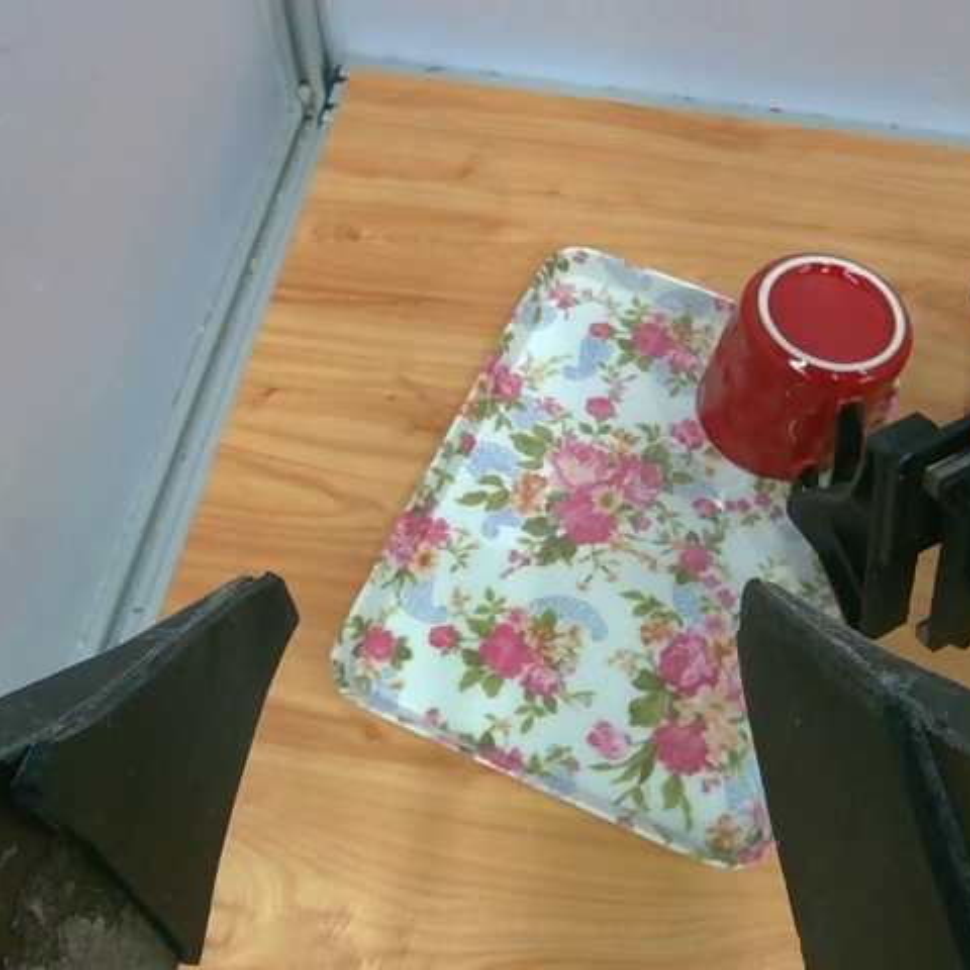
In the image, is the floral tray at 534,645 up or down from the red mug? down
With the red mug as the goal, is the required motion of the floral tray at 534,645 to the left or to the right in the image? right
